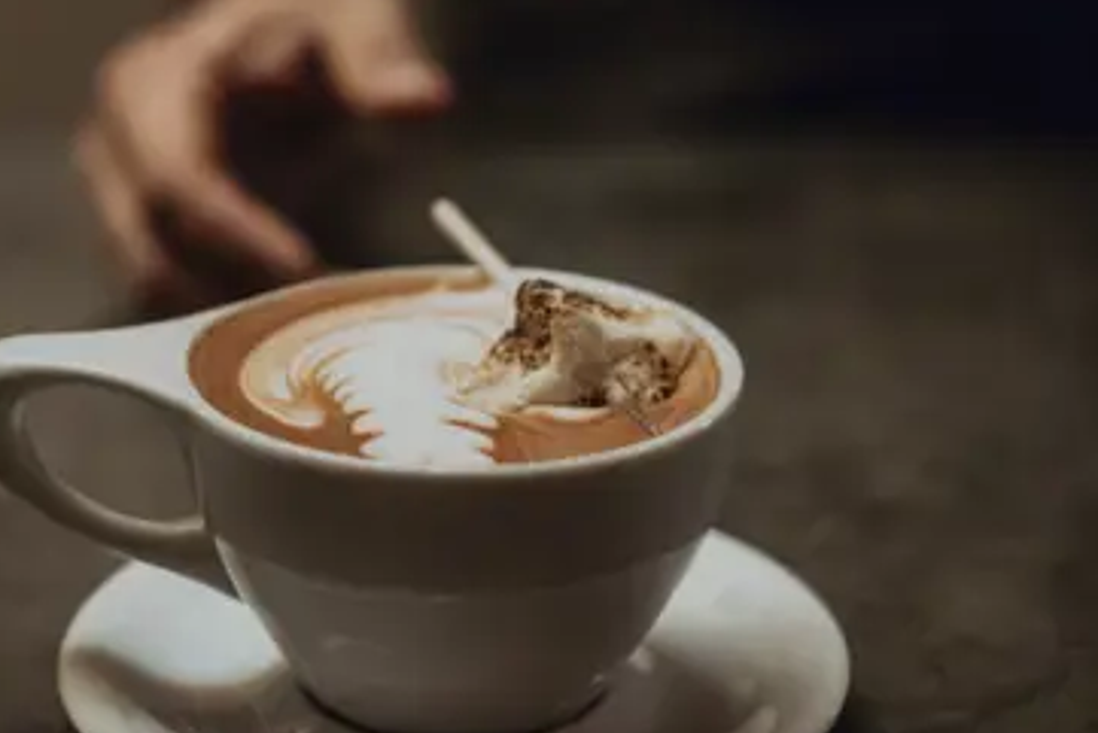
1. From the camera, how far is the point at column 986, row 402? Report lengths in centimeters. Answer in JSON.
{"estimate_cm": 96}
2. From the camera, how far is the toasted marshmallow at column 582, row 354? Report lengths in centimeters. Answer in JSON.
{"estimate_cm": 75}
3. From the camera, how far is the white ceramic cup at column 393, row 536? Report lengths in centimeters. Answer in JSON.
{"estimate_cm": 72}
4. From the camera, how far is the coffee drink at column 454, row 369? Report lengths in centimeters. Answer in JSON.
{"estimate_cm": 77}
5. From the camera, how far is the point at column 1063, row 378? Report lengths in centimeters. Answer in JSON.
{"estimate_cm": 98}
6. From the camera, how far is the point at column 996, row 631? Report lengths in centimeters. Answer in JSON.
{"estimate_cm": 82}
